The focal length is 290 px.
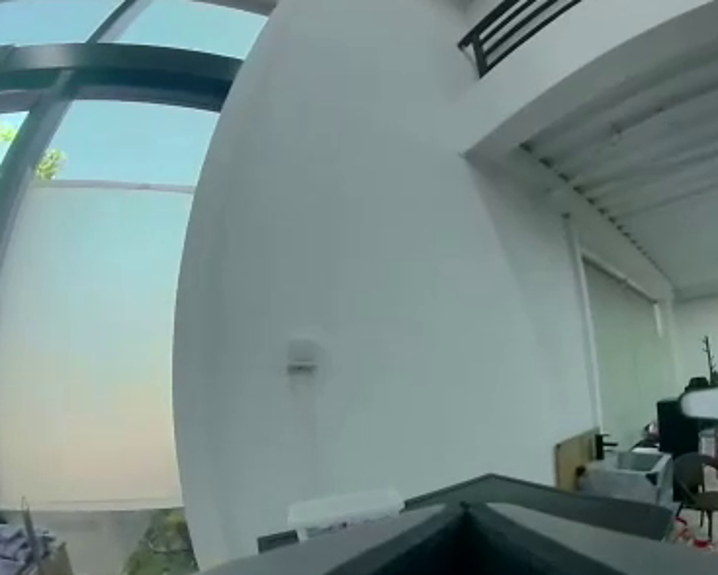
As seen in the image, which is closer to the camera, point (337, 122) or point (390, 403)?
point (390, 403)

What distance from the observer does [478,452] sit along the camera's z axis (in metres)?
1.079

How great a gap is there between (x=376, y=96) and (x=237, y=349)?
1.349 m

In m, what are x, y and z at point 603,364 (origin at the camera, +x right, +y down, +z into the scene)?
(2.195, 0.626, 2.012)

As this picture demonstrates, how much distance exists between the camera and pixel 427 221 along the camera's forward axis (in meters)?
1.364

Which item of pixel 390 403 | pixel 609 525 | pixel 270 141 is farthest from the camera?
pixel 270 141

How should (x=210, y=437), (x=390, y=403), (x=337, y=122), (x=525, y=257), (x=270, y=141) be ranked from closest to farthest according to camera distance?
(x=210, y=437) < (x=390, y=403) < (x=270, y=141) < (x=337, y=122) < (x=525, y=257)

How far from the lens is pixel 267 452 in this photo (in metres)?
0.829

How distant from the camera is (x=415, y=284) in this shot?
1.228 metres

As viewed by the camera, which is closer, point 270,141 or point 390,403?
point 390,403

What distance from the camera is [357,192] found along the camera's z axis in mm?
1252

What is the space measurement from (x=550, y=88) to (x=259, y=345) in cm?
163.3

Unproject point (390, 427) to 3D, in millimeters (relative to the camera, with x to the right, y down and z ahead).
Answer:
(93, 498, 990)

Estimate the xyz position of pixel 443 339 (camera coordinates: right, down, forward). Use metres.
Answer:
(0.346, 0.213, 1.200)

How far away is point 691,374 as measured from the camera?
254.1cm

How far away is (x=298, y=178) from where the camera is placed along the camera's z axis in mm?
1166

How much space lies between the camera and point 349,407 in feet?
3.163

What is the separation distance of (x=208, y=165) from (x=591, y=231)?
2.831 metres

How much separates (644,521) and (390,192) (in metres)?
1.384

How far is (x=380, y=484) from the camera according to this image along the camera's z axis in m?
0.899

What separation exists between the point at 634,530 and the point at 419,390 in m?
0.888

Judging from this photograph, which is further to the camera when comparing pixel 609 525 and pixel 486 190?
pixel 486 190

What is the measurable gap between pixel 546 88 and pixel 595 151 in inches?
36.70
